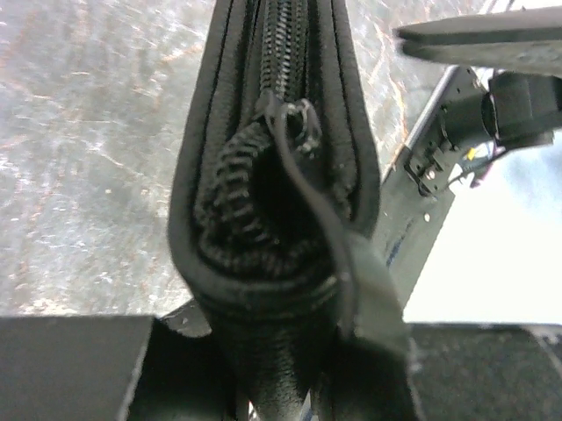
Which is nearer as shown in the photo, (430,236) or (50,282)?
(50,282)

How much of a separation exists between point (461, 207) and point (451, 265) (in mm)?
82

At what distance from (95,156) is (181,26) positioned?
13.7cm

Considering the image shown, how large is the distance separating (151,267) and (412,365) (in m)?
0.282

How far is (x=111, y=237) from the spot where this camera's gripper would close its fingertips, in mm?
182

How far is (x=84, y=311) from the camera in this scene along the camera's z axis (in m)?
0.259

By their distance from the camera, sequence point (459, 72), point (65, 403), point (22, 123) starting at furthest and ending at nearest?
point (459, 72), point (22, 123), point (65, 403)

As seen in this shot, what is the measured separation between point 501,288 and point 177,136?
510 millimetres

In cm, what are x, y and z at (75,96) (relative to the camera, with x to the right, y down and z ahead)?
(-16.1, -8.8, 26.1)

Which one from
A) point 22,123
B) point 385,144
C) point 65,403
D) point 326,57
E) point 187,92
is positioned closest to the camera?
point 65,403

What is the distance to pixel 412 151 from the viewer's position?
428mm

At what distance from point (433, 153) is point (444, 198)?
0.216 feet

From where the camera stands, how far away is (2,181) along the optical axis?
238 mm

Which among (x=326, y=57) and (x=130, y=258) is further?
(x=130, y=258)

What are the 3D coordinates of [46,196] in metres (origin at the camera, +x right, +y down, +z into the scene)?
(-0.176, -0.011, 0.249)

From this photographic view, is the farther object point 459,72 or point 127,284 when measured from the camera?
point 459,72

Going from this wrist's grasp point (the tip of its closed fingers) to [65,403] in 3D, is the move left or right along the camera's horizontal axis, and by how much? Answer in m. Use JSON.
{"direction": "left", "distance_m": 0.017}

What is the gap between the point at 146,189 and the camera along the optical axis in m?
0.283

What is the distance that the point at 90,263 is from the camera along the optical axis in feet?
0.859

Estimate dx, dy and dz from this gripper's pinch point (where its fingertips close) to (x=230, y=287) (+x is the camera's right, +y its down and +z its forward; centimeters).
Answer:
(-0.6, -0.8, -10.1)

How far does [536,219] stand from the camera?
22.55 inches

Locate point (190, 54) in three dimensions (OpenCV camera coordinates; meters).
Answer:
(-0.085, -0.140, 0.304)

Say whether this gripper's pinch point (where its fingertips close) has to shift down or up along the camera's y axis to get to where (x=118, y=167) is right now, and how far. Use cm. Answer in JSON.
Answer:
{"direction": "up", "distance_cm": 5.4}

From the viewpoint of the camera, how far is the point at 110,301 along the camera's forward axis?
0.268 metres

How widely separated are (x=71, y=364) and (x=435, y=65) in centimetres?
53.1

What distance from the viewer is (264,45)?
0.221ft

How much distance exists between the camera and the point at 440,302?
1.474 feet
